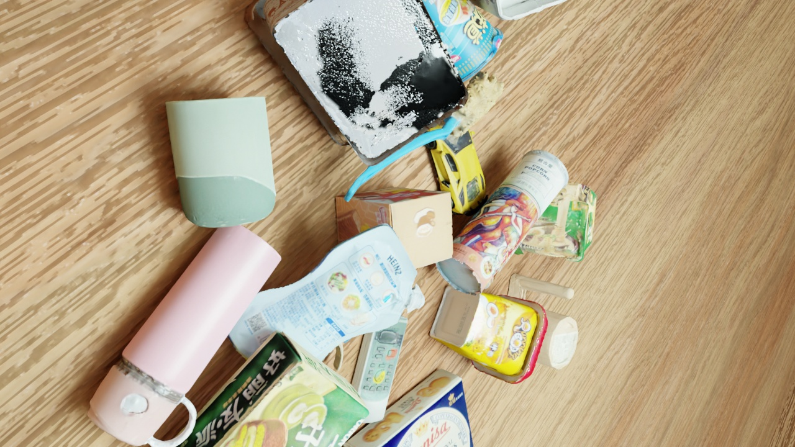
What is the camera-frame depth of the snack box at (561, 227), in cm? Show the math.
Edge pixels: (588, 186), (545, 256)
Physical size across the view: about 12.4 cm
Apparent size = sqrt((588 - 545)^2 + (256 - 186)^2) = 82 px
Focal length: about 570 px
Distance = focal length * physical size / apparent size = 570 * 12.4 / 82 = 86.2 cm
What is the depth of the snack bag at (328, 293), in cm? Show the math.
Edge pixels: (237, 351), (410, 259)
Physical size across the view: about 19.6 cm
Apparent size = sqrt((410 - 237)^2 + (351 - 259)^2) = 196 px
Distance = focal length * physical size / apparent size = 570 * 19.6 / 196 = 57.0 cm
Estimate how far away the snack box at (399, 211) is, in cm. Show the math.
Edge pixels: (337, 228), (452, 228)
Physical size across the view: about 12.9 cm
Apparent size = 452 - 337 = 115 px
Distance = focal length * physical size / apparent size = 570 * 12.9 / 115 = 63.9 cm
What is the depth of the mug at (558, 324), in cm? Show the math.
Edge pixels: (514, 273), (558, 369)
Physical size across the view: about 15.9 cm
Apparent size = sqrt((558 - 514)^2 + (369 - 273)^2) = 106 px
Distance = focal length * physical size / apparent size = 570 * 15.9 / 106 = 85.5 cm
